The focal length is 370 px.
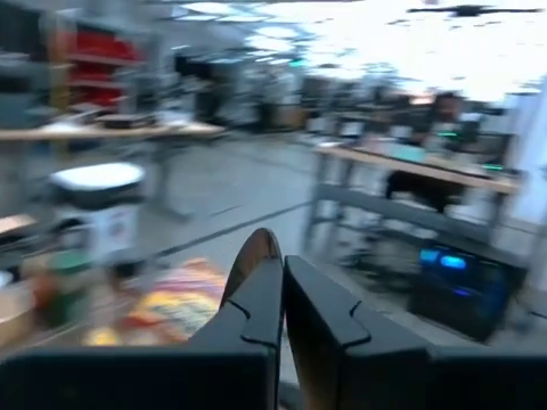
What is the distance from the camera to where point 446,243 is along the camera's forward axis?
7.210ft

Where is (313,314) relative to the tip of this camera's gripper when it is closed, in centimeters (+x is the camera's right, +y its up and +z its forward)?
(0.6, -0.3, -3.7)

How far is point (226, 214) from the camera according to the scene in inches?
127.37

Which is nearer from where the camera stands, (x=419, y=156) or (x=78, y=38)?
(x=419, y=156)

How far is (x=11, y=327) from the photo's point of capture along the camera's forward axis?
0.322 meters

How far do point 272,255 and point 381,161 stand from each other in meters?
2.401

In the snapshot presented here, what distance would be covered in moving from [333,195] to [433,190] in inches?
25.64

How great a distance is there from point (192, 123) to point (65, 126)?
112.4cm

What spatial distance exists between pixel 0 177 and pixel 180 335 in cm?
336.7

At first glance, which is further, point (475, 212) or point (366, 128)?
point (366, 128)

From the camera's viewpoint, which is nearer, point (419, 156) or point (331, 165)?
point (419, 156)

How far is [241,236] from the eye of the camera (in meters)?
2.866

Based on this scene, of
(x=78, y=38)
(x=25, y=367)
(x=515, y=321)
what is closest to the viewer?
(x=25, y=367)

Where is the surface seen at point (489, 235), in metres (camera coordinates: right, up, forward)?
(1.284, -0.181, 2.290)

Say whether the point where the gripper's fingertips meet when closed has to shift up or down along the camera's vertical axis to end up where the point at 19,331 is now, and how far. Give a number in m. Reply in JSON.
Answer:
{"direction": "down", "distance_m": 0.103}

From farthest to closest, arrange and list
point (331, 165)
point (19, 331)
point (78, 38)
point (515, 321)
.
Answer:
point (78, 38), point (331, 165), point (515, 321), point (19, 331)

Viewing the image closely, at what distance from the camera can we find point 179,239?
2630mm

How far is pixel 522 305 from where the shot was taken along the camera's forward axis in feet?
7.590

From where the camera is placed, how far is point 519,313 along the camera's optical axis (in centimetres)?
231.5

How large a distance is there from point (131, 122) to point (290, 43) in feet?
11.496

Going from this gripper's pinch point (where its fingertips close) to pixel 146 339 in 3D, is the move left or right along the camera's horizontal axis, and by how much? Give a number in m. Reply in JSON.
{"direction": "left", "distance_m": 0.129}

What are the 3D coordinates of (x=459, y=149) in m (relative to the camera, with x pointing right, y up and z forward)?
(1.234, 0.368, 2.541)

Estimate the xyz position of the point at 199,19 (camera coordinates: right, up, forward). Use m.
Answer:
(-1.027, 2.577, 5.034)

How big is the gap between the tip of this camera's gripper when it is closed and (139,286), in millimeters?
417

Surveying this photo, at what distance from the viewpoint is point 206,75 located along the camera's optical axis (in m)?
5.215

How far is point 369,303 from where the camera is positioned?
7.547ft

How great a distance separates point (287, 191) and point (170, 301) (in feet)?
12.525
